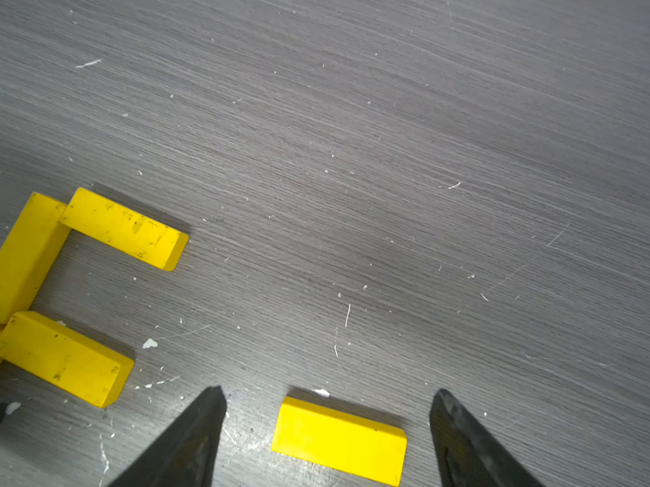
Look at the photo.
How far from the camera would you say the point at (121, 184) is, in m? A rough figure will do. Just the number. 0.24
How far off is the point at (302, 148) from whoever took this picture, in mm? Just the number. 238
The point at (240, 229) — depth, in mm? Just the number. 229
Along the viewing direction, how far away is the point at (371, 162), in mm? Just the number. 232
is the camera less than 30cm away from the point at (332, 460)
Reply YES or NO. YES.
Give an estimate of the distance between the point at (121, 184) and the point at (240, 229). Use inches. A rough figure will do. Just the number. 4
